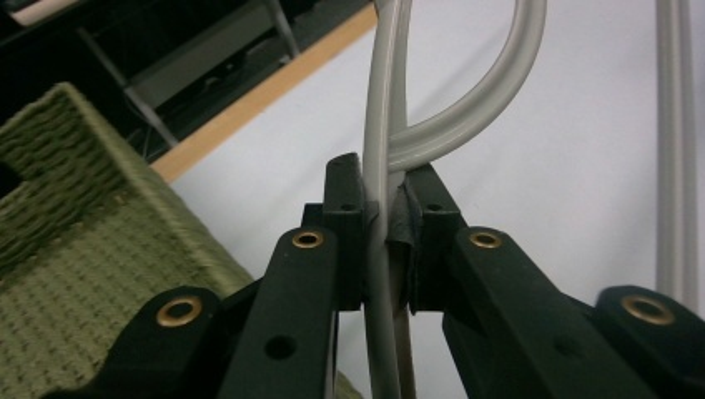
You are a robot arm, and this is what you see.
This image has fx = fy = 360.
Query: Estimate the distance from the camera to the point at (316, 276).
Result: Somewhere near 67 millimetres.
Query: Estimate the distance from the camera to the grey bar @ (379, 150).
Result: Somewhere near 99 millimetres.
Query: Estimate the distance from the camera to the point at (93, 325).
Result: Somewhere near 284 millimetres.
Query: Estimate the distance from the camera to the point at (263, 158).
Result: Somewhere near 373 millimetres.
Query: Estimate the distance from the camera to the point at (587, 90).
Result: Somewhere near 311 millimetres.
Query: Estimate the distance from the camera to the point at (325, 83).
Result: Somewhere near 437 millimetres.
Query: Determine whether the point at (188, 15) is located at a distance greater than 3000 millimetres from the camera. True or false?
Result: False.
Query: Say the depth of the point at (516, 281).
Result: The point at (516, 281) sits about 65 millimetres away.
